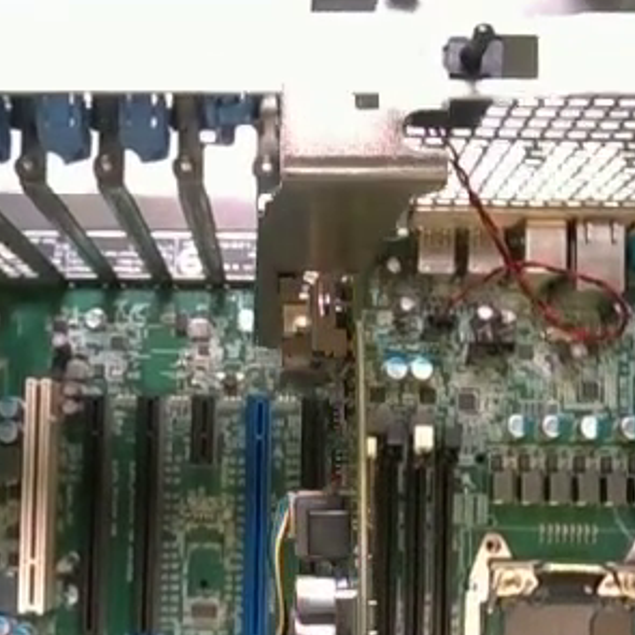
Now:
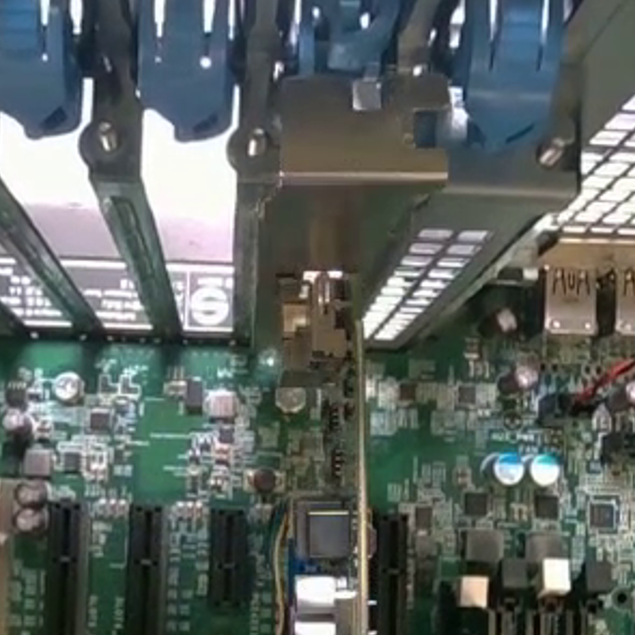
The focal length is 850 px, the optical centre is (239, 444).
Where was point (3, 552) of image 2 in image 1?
[54, 429]
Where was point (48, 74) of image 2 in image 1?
[74, 135]
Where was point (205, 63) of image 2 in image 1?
[153, 127]
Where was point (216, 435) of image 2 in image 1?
[196, 350]
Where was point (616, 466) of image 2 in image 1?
[477, 366]
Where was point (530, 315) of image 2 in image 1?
[410, 261]
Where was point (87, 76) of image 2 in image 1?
[94, 130]
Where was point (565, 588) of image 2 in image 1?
[429, 445]
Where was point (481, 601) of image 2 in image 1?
[371, 454]
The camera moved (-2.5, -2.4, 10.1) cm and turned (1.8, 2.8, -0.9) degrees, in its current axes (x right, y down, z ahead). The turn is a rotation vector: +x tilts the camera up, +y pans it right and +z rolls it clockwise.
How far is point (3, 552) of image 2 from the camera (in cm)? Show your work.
In image 1: (54, 429)
Lens distortion: small
With the camera's turn undone = (54, 429) rotated by (-1.8, -2.8, 0.9) degrees = (10, 452)
Shift in y = 452 - 552 = -100 px
Pixels from centre = 452 - 444 = 8 px
Depth = (focal length · move down - pixels from centre · move ahead) / shift = (850 · (-2.4) - 8 · 10.1) / (-100) = (-2040 - 80.8) / (-100) = -2120.8 / (-100) = 21.2 cm
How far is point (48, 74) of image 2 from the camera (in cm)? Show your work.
In image 1: (74, 135)
Lens distortion: small
With the camera's turn undone = (74, 135) rotated by (-1.8, -2.8, 0.9) degrees = (37, 159)
Shift in y = 159 - 74 = 85 px
Pixels from centre = 159 - 444 = -285 px
Depth = (focal length · move down - pixels from centre · move ahead) / shift = (850 · (-2.4) - (-285) · 10.1) / 85 = (-2040 - (-2878.5)) / 85 = 838.5 / 85 = 9.9 cm
